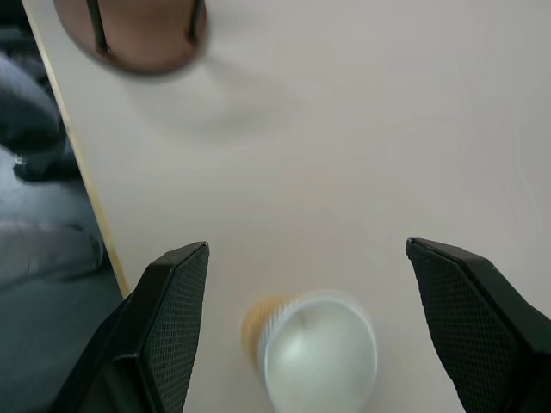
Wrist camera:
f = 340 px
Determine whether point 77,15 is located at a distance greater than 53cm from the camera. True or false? False.
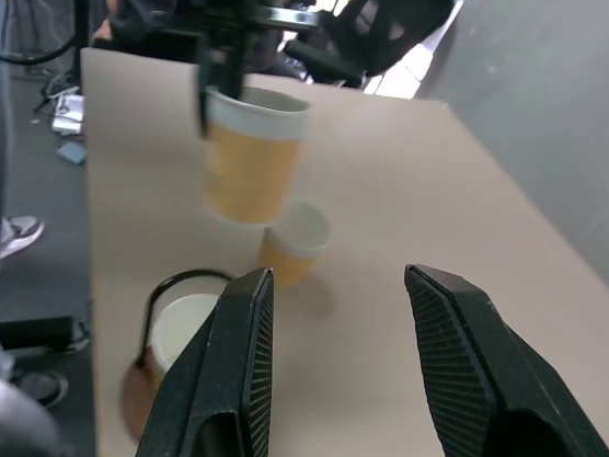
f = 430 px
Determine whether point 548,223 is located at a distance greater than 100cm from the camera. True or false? False.
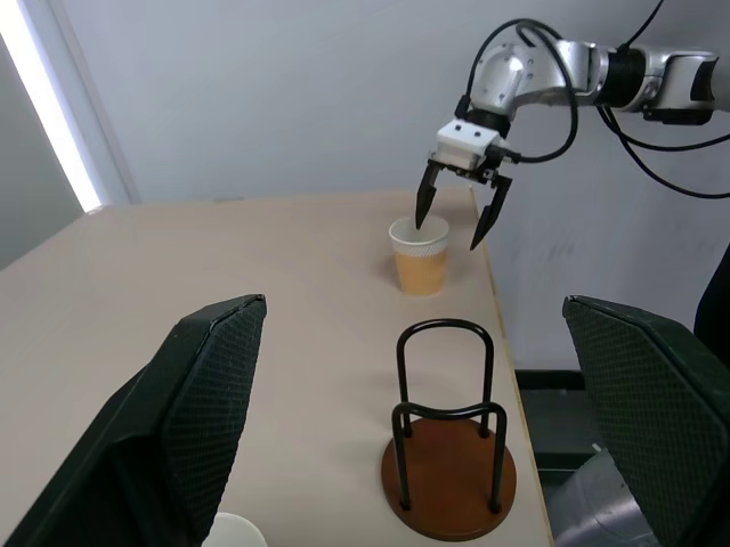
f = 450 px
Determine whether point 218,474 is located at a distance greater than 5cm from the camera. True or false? True.
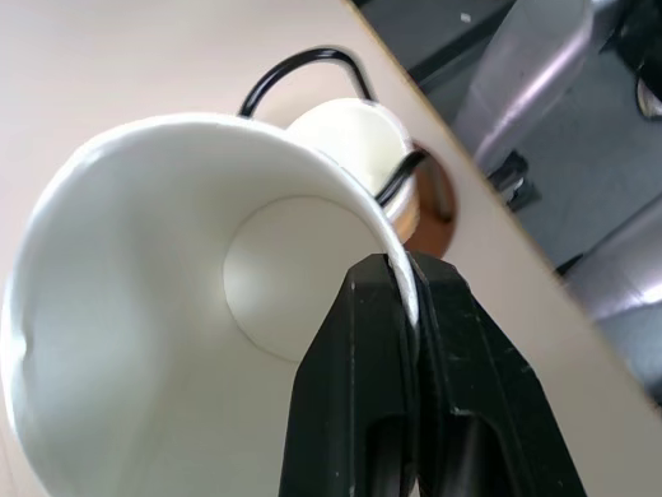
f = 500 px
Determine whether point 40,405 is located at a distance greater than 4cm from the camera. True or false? True.
